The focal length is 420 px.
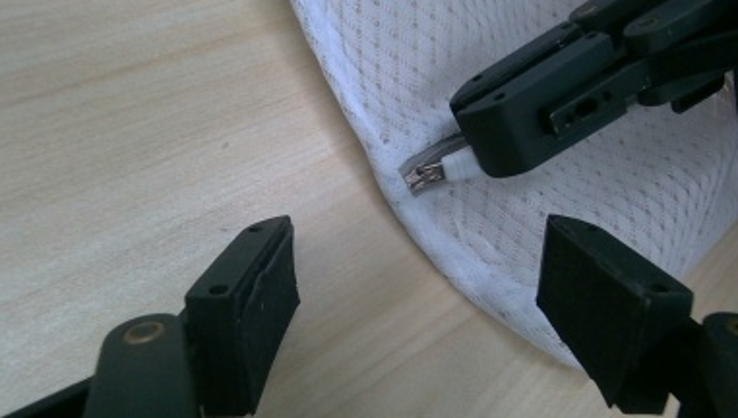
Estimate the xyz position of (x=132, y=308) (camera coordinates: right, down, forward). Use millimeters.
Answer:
(-57, 24, 101)

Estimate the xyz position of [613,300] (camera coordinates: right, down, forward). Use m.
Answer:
(0.042, 0.016, 0.071)

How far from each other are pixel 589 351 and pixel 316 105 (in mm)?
100

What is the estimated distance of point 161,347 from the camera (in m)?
0.061

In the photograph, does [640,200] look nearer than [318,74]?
No

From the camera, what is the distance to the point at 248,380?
0.069 metres

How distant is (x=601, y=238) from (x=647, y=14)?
68 mm

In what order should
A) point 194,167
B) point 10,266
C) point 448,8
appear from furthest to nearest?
point 448,8
point 194,167
point 10,266

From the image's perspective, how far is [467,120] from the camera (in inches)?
4.59

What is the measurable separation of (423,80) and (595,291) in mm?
98

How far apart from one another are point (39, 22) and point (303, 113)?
7.0 centimetres

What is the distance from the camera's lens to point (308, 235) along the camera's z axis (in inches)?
4.77

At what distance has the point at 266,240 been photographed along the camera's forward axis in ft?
0.271

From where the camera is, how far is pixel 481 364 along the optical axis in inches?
5.12

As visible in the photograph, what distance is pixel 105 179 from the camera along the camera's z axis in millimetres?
106

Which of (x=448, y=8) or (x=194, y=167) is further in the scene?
(x=448, y=8)

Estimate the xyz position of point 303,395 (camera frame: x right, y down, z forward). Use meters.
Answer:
(-0.017, 0.049, 0.109)

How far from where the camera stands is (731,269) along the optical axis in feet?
0.631

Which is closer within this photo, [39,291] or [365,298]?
[39,291]

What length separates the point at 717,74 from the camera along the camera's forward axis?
103 millimetres

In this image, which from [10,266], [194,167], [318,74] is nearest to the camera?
[10,266]

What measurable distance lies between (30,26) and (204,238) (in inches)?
2.76

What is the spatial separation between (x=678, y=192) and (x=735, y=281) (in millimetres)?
64
